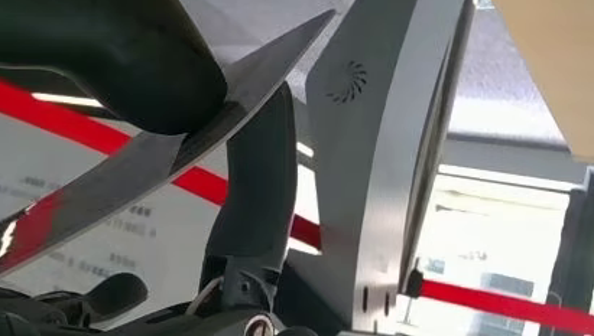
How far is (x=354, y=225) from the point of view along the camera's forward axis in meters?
1.194

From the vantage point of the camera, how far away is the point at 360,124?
1246 millimetres

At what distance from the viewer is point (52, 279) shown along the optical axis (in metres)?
3.342

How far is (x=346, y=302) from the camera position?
1.159 m

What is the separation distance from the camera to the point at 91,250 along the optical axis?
10.746 ft

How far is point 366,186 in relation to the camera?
120.8 cm

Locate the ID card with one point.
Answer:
[123,168]
